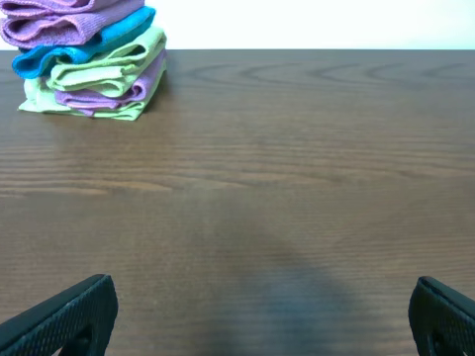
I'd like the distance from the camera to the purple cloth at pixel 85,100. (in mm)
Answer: The scene depth at the purple cloth at pixel 85,100 is 380 millimeters.
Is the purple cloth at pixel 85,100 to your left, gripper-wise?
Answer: yes
